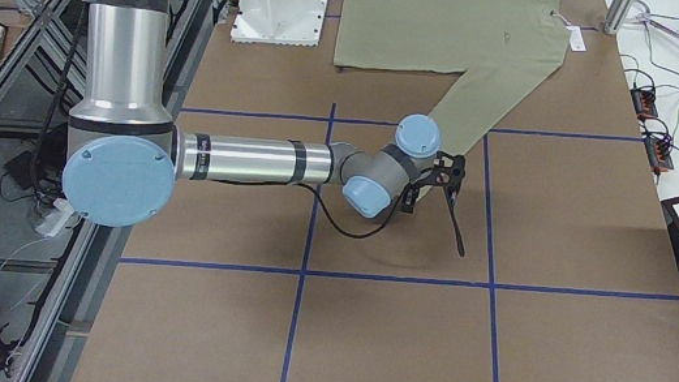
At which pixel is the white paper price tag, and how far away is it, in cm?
(576, 41), 142.2 cm
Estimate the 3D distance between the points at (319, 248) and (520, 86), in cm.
68.7
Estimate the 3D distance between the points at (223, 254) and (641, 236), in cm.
91.9
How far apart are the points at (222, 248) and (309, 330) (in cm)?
26.9
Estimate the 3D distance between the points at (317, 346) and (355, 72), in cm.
71.8
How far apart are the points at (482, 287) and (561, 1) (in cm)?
96.3
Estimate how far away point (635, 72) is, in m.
1.462
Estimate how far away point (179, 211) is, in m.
1.100
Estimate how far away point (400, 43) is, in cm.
141.1
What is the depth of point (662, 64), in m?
1.508
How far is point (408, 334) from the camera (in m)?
0.953
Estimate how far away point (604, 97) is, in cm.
129.9
